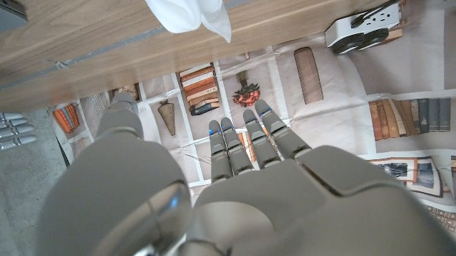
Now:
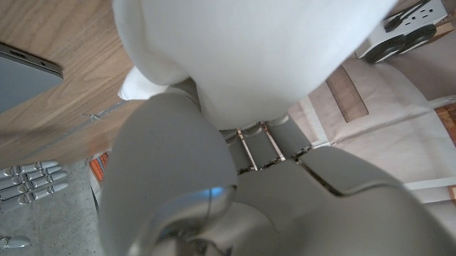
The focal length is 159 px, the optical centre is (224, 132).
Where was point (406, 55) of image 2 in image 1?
[363, 51]
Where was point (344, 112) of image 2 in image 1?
[305, 94]
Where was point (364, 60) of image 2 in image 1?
[331, 50]
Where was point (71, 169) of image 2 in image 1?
[30, 117]
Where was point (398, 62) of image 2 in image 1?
[356, 57]
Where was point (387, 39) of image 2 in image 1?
[351, 34]
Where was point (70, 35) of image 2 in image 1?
out of view
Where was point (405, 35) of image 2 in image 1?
[364, 33]
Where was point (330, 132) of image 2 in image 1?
[291, 110]
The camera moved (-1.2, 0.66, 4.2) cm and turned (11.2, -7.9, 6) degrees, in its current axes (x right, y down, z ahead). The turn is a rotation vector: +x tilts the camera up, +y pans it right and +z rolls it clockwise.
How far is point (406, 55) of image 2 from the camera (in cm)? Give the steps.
Same point in image 1: (363, 51)
Lens distortion: small, but non-square pixels can throw off triangulation
Depth by eye ≈ 41.5 cm
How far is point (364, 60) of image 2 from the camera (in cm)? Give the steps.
Same point in image 1: (331, 50)
Lens distortion: small, but non-square pixels can throw off triangulation
Depth by eye ≈ 43.2 cm
